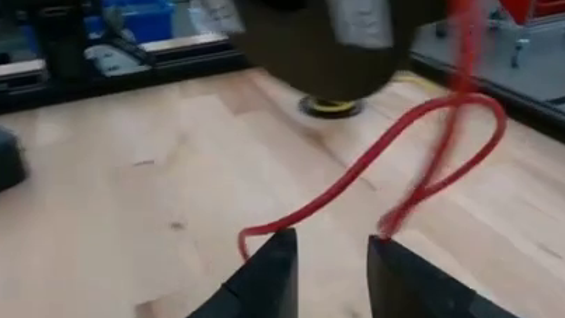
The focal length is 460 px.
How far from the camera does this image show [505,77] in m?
2.58

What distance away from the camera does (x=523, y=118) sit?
41.2 centimetres

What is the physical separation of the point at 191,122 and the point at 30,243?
0.19 m

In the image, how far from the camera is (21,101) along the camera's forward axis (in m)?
0.48

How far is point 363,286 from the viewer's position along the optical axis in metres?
0.25

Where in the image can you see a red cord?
[459,3]

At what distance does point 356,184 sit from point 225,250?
114 mm

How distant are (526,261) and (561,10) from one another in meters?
3.07

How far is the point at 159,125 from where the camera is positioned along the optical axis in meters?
0.44

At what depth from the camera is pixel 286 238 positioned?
0.10m

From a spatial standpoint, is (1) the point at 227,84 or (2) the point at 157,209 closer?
(2) the point at 157,209

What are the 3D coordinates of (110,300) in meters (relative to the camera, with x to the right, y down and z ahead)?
(-0.094, 0.078, 0.248)

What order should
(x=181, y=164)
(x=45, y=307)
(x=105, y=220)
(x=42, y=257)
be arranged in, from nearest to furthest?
(x=45, y=307)
(x=42, y=257)
(x=105, y=220)
(x=181, y=164)

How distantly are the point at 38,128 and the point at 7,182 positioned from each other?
0.11m

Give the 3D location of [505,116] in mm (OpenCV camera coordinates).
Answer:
(203, -38, 409)

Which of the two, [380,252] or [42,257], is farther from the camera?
[42,257]

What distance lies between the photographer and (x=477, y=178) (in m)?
0.34

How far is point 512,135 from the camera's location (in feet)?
1.30
